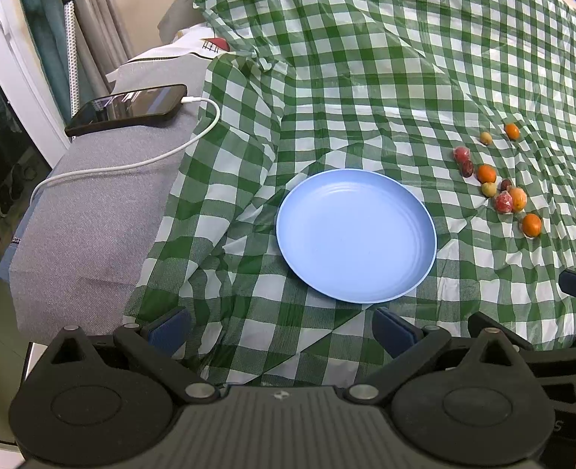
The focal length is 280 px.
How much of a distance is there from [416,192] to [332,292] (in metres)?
0.22

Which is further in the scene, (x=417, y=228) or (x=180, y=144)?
(x=417, y=228)

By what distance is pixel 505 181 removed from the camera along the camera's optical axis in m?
0.38

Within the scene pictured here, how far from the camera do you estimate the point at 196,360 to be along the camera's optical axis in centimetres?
24.3

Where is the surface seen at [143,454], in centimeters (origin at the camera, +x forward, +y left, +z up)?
(3.3, 2.6, -4.0)

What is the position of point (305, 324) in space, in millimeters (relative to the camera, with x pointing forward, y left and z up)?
(283, -18, -94)

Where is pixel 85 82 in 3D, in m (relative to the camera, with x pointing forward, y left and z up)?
(0.552, 0.577, 0.443)

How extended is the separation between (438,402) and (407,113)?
58.6 centimetres

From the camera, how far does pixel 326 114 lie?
51.3 centimetres

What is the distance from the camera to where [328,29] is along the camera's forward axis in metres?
0.46

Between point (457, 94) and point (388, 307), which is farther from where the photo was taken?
point (457, 94)

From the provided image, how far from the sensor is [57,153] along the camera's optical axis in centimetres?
71.2

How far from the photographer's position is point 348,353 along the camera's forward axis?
263mm

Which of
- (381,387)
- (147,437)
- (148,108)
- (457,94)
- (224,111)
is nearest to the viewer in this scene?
(147,437)

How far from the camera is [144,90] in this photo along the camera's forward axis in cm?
29.5

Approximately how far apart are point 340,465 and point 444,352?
2.38 inches

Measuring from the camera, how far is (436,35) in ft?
1.52

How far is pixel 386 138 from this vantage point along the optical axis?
45.7 cm

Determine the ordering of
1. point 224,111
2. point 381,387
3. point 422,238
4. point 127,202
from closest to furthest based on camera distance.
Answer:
point 381,387 → point 127,202 → point 422,238 → point 224,111

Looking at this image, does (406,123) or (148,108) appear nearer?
(148,108)

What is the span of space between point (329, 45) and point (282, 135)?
24.9 centimetres

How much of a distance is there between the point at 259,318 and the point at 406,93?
20.78 inches

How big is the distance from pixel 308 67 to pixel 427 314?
0.55 meters
